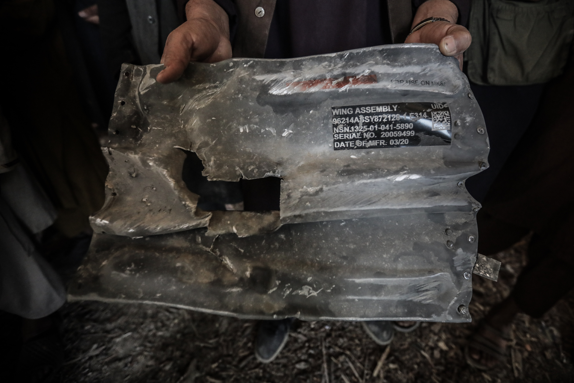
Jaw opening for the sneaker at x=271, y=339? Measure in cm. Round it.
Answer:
I'd put it at 9 centimeters.
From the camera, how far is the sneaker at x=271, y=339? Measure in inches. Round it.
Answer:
Roughly 39 inches.
